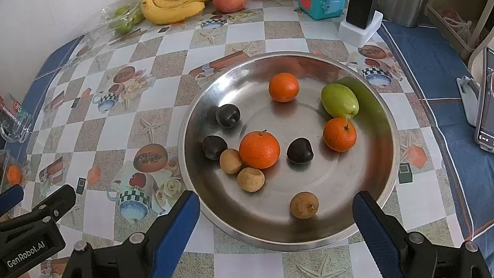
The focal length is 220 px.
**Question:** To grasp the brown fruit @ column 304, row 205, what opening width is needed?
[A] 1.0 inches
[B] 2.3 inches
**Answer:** A

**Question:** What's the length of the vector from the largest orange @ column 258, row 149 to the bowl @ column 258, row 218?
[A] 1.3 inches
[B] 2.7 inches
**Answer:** B

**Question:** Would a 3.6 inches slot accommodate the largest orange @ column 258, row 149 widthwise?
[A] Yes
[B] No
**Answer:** A

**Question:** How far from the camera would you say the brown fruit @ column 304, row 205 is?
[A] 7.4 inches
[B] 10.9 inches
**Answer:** A

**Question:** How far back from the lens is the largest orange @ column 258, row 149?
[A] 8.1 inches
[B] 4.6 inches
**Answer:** A

